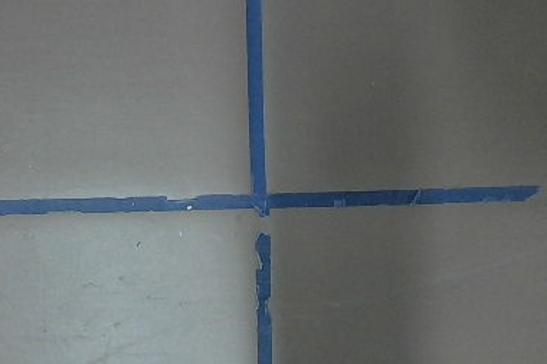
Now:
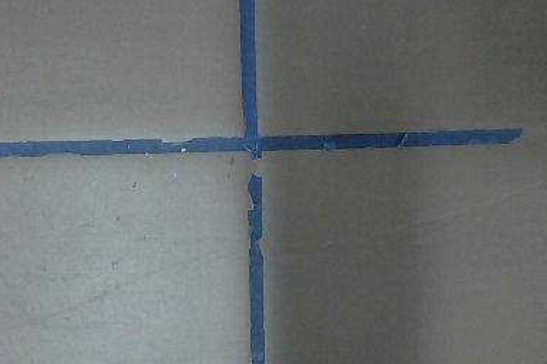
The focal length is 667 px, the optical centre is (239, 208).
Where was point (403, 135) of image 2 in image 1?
[416, 193]
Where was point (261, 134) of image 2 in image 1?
[269, 191]
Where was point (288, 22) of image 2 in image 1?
[296, 78]
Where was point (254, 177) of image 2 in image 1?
[262, 236]
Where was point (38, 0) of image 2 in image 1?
[41, 56]
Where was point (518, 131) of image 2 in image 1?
[535, 188]
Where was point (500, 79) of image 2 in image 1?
[514, 135]
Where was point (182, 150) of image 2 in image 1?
[187, 207]
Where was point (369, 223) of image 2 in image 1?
[381, 283]
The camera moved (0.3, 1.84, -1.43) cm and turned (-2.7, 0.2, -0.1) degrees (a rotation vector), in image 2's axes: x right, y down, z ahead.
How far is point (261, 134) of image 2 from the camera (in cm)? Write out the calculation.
Same point in image 1: (269, 191)
Lens distortion: small
Corrected for the turn = (269, 191) rotated by (2.7, -0.2, 0.1) degrees = (267, 160)
Parallax in y = 160 − 134 = 26 px
Pixels from centre = 160 − 208 = -48 px
Depth = (focal length × move down − pixels from centre × move ahead) ÷ parallax = (667 × 1.84 − (-48) × (-1.43)) ÷ 26 = (1227.28 − 68.64) ÷ 26 = 1158.64 ÷ 26 = 44.6 cm
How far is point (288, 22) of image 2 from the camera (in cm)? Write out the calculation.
Same point in image 1: (296, 78)
Lens distortion: small
Corrected for the turn = (296, 78) rotated by (2.7, -0.2, 0.1) degrees = (294, 45)
Parallax in y = 45 − 22 = 23 px
Pixels from centre = 45 − 208 = -163 px
Depth = (focal length × move down − pixels from centre × move ahead) ÷ parallax = (667 × 1.84 − (-163) × (-1.43)) ÷ 23 = (1227.28 − 233.09) ÷ 23 = 994.19 ÷ 23 = 43.2 cm
